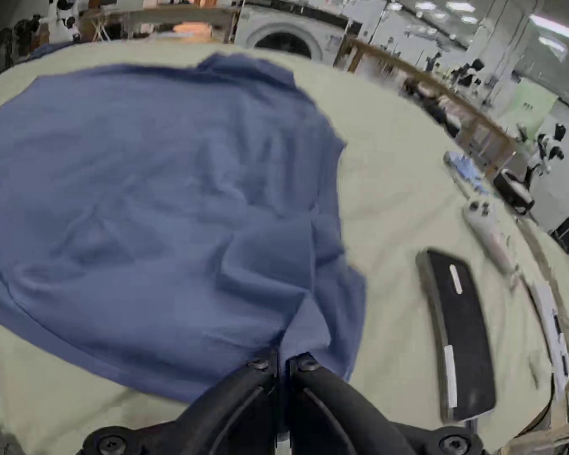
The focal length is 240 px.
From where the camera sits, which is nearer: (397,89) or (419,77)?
(419,77)

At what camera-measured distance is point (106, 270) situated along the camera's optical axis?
0.125 m

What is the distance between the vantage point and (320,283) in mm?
155

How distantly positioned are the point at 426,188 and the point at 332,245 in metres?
0.231

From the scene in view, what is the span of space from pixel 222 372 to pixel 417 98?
6762 millimetres

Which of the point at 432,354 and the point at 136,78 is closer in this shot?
the point at 432,354

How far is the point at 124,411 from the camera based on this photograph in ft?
0.268

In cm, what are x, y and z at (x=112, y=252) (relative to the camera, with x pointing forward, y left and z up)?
(13.3, 11.5, -1.4)

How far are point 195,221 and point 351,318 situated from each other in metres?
0.127

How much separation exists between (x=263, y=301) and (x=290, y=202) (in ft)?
0.304

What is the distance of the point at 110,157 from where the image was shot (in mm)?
184

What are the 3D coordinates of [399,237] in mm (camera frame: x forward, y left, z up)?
(216, -112, -8)

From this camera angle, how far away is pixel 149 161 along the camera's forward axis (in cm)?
19.2

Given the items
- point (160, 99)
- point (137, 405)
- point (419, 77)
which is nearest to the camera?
point (137, 405)

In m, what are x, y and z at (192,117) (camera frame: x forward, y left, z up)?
(0.261, 0.112, 0.137)

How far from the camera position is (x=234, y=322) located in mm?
111

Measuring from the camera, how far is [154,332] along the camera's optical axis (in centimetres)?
10.8

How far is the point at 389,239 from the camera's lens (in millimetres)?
210

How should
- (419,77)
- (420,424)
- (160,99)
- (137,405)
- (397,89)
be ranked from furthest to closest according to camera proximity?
(397,89) → (419,77) → (160,99) → (420,424) → (137,405)

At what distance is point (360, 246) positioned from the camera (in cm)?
19.5

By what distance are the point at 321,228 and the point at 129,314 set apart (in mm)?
144

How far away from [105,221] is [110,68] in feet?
1.286

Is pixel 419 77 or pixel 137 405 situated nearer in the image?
pixel 137 405
